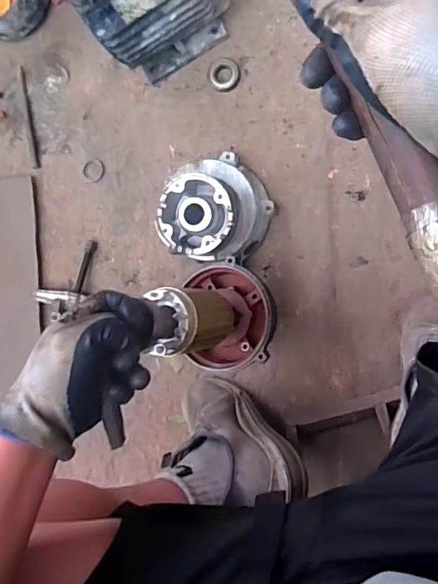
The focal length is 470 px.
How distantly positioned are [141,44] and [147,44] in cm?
1.2

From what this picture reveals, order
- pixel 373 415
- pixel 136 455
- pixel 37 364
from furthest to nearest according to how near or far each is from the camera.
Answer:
1. pixel 136 455
2. pixel 373 415
3. pixel 37 364

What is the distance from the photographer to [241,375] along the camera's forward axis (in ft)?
2.935

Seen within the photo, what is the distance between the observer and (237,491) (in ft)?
2.299

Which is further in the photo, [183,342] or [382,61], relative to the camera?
[183,342]

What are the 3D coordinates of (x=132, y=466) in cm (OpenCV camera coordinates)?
(-15.5, 33.6, 100.7)

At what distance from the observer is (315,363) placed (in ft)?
2.794

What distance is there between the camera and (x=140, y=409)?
0.978 metres

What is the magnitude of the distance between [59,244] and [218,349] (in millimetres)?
446

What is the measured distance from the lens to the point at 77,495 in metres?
0.598

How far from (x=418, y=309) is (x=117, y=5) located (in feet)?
2.274

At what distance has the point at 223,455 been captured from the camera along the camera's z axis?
0.741m

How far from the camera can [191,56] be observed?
0.893m

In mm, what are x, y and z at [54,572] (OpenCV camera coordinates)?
(-130, 232, 450)

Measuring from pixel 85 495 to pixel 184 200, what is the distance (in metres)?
0.449

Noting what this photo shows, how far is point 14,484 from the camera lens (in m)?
0.419

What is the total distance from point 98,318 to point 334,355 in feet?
1.668

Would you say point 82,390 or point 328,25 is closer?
point 328,25

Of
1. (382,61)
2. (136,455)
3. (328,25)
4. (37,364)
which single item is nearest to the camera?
(382,61)

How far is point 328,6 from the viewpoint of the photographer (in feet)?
0.829

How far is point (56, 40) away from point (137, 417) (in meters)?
0.780

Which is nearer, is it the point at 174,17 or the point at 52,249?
the point at 174,17

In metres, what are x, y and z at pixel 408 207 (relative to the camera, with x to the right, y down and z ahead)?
(0.115, -0.050, 0.265)
